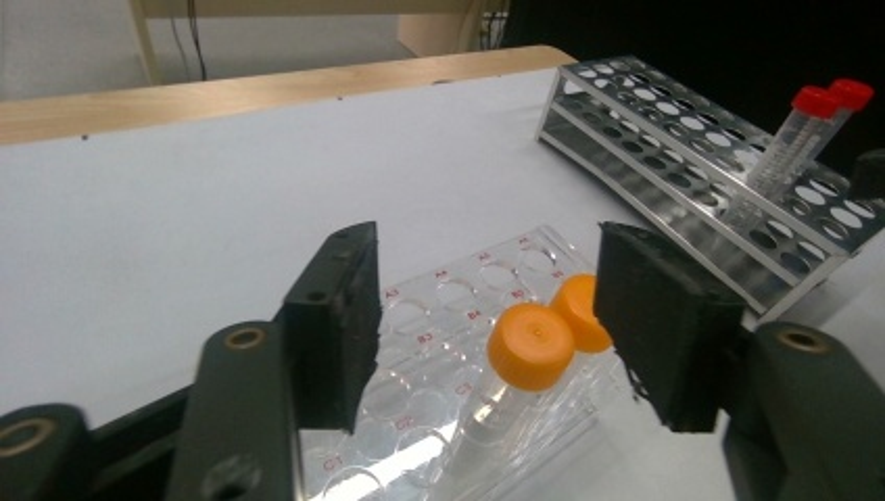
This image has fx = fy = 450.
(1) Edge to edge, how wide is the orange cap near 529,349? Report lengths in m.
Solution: 0.021 meters.
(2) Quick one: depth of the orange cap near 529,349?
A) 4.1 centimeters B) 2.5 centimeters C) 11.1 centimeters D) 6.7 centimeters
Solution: C
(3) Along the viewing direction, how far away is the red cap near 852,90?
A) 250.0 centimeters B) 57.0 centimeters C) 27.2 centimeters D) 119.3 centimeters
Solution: C
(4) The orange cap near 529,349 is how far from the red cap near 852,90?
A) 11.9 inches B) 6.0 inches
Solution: A
